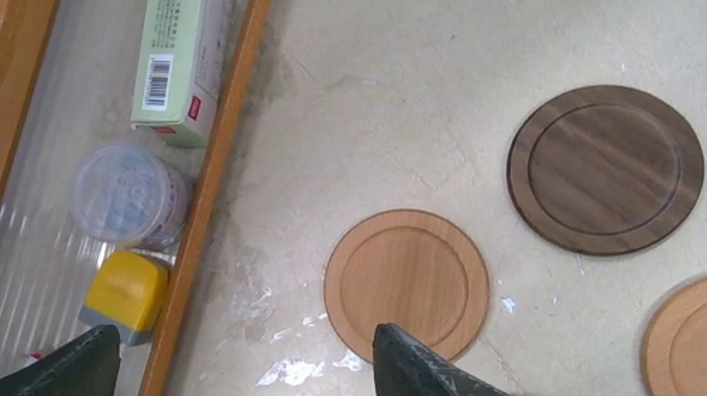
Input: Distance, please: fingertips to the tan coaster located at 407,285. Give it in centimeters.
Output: I estimate 17.6 centimeters.
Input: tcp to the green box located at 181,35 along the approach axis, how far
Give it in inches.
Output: Something like 8.3 inches.
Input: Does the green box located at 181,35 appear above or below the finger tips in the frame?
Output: In the frame, the green box located at 181,35 is above the finger tips.
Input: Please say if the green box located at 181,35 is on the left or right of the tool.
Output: Hmm, left.
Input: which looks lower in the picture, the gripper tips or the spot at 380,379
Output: The spot at 380,379 is lower in the picture.
